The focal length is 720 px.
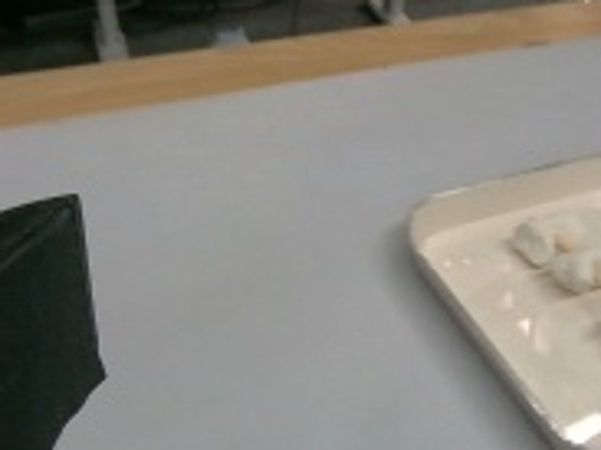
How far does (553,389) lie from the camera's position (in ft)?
0.862

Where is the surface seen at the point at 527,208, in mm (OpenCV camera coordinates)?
(112, -8, 343)

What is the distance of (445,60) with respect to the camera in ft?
1.527

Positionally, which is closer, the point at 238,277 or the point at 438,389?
the point at 438,389

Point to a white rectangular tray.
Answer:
[467,297]

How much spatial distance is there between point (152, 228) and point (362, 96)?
0.162 meters

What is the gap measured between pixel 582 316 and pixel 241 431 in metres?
0.147

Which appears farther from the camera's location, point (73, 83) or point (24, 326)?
point (73, 83)

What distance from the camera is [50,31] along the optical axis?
1.886m

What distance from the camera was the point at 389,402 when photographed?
26.2cm

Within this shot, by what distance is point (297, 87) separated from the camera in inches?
17.19

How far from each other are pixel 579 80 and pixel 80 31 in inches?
65.42

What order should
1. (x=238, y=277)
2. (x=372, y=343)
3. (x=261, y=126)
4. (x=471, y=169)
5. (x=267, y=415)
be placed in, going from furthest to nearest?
(x=261, y=126) > (x=471, y=169) > (x=238, y=277) > (x=372, y=343) > (x=267, y=415)

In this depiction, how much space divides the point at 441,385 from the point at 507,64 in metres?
0.275

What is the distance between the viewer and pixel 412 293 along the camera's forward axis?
0.303 meters

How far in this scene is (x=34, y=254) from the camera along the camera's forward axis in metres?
0.078

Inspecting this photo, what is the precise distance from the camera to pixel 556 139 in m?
0.397

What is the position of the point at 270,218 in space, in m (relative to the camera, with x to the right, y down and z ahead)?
(-0.013, -0.003, 0.341)
